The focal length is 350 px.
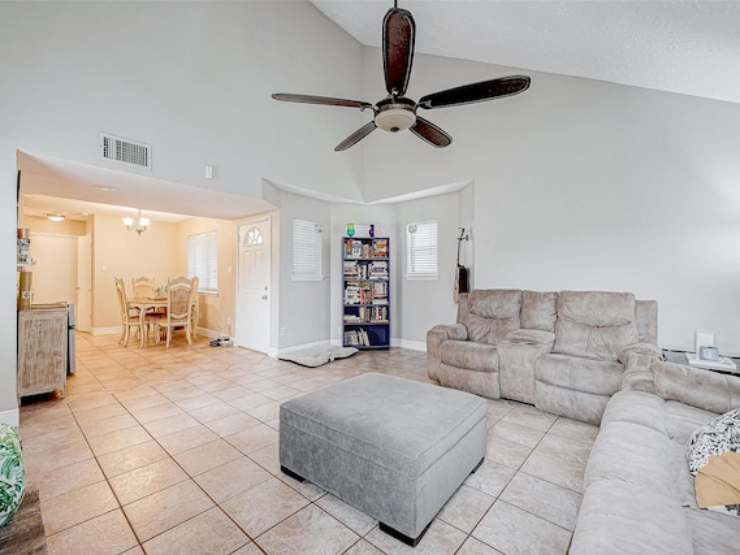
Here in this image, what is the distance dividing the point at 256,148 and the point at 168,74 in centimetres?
117

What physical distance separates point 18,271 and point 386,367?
4192 mm

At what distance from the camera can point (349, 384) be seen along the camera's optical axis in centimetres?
237

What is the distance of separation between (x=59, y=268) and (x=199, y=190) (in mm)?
6048

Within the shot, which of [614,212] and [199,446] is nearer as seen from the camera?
[199,446]

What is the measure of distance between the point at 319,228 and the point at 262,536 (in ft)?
15.0

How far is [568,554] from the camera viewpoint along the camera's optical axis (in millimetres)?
1030

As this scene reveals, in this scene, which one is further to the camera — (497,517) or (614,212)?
(614,212)

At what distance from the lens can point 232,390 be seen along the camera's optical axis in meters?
3.66

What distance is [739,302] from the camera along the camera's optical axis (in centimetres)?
334

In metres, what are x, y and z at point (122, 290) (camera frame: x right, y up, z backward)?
(-4.28, -0.23, -5.82)

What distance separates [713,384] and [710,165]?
247 cm

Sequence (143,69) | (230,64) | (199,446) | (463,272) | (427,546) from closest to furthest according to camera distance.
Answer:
(427,546), (199,446), (143,69), (230,64), (463,272)

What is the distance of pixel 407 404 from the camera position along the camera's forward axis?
202 centimetres

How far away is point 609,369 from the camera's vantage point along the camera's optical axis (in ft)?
9.62

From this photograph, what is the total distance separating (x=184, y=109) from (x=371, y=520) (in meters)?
4.15

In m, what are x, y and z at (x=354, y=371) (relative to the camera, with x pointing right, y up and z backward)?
(-0.21, -1.21, -4.48)

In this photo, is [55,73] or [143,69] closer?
[55,73]

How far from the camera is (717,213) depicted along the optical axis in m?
3.42

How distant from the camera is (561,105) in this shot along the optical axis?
163 inches

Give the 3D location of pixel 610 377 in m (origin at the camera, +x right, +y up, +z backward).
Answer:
(1.92, -0.80, -2.90)

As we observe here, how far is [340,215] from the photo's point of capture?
5.93 metres

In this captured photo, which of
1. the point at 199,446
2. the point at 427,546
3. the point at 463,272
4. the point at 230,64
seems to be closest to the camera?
the point at 427,546
